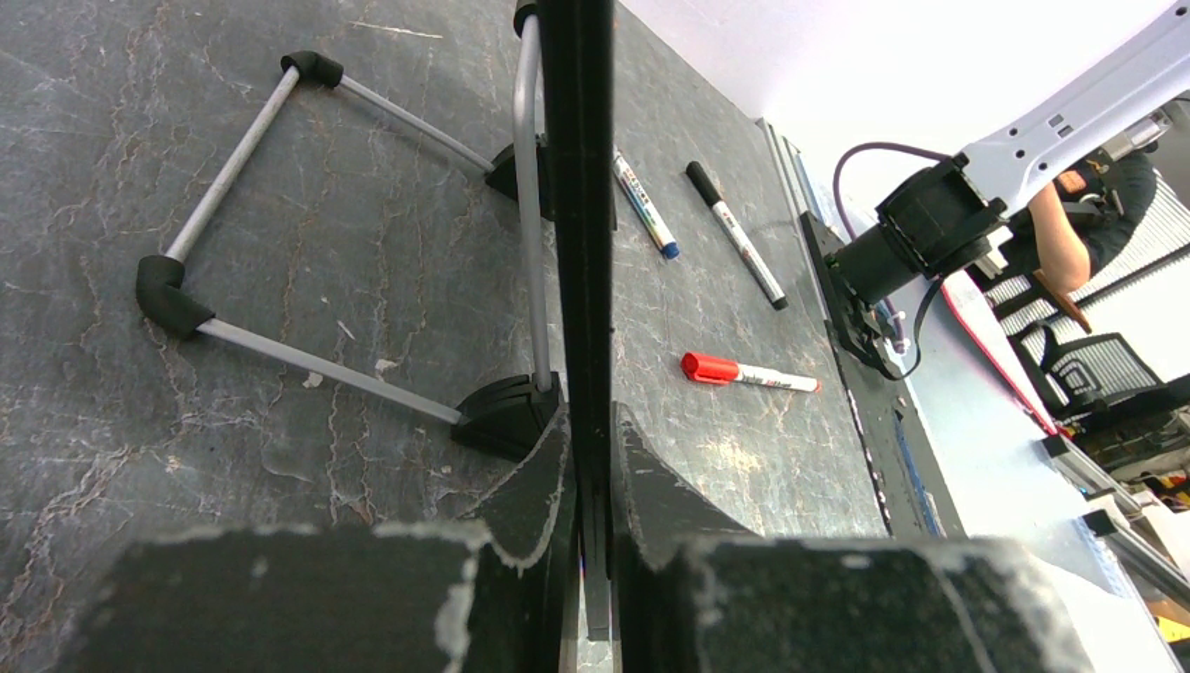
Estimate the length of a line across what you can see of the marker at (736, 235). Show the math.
True size ≈ 14.1 cm
Endpoints: (689, 163), (783, 307)
Size in pixels = √((783 − 689)² + (307 − 163)²) = 172 px
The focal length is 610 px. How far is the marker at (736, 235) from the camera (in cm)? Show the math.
Distance from the camera = focal length × true size / size in pixels = 610 × 14.1 / 172 = 50.0 cm
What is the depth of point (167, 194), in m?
0.191
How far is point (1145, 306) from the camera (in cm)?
366.6
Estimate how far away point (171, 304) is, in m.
0.170
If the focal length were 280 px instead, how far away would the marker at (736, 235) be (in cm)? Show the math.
Distance from the camera = focal length × true size / size in pixels = 280 × 14.1 / 172 = 23.0 cm
